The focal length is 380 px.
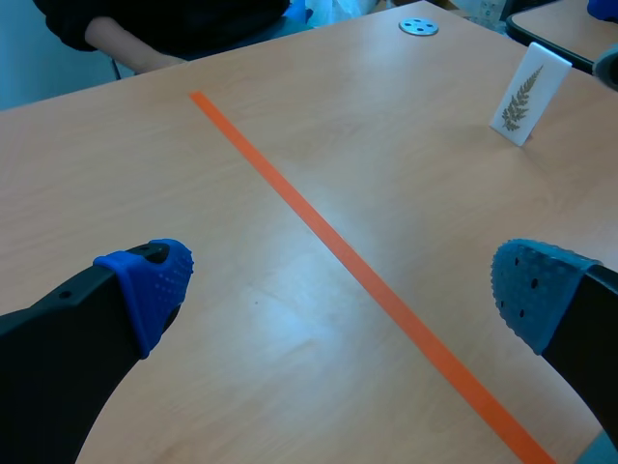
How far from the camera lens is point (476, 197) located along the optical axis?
443 millimetres

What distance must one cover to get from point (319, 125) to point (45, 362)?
492mm

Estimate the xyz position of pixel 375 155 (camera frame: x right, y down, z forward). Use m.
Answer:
(0.080, -0.109, 0.485)

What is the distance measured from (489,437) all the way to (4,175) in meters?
0.558

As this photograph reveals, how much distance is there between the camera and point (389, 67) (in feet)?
2.086

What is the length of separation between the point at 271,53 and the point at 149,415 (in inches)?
22.93

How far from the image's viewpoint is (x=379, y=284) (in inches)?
14.23

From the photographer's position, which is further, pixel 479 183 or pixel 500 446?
pixel 479 183

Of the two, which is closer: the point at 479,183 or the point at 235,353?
the point at 235,353

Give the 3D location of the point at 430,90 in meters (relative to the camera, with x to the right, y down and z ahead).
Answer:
(0.185, -0.235, 0.593)

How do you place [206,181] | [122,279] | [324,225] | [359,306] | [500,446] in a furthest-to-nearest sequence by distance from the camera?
[206,181], [324,225], [359,306], [500,446], [122,279]

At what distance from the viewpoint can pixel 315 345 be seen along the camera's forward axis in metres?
0.321

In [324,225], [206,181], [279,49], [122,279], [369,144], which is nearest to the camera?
[122,279]

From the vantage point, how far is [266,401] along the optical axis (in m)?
0.291

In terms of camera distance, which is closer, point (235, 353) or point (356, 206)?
point (235, 353)

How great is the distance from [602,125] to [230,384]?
62.2 centimetres

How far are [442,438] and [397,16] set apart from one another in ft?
2.577

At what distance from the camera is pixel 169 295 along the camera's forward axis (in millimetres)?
103

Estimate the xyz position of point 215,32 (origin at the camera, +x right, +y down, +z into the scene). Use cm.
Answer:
(-22.1, -47.8, 86.5)

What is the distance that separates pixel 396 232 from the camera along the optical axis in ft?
1.324

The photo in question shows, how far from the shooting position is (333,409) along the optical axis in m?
0.289

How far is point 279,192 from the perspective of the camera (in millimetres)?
434

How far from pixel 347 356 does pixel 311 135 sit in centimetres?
30.3
